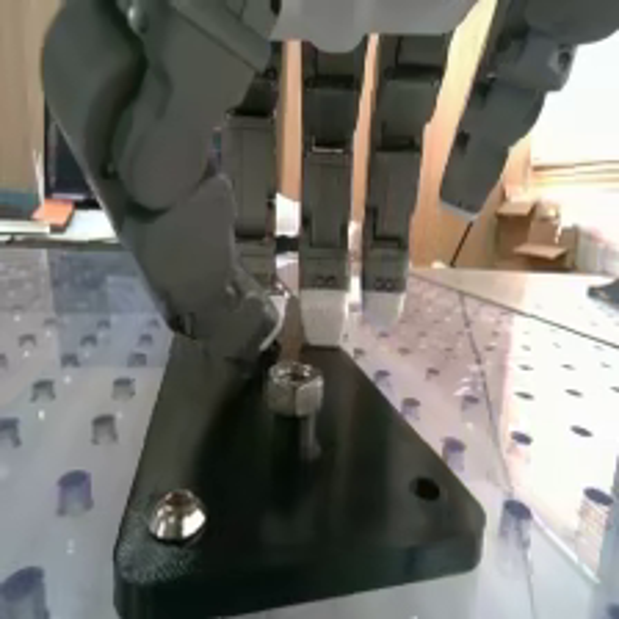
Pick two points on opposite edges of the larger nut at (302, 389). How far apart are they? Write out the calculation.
Actual size: about 1.2 cm
Endpoints: (269, 389), (321, 389)
Apparent size = 321 - 269 = 52 px
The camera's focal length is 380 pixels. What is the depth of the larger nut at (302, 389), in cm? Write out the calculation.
Depth = focal length * actual size / apparent size = 380 * 1.2 / 52 = 8.8 cm
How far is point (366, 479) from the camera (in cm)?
8.2
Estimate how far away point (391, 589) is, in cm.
6.7
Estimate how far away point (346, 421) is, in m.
0.10
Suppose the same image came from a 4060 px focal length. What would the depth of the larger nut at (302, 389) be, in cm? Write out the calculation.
Depth = focal length * actual size / apparent size = 4060 * 1.2 / 52 = 93.7 cm
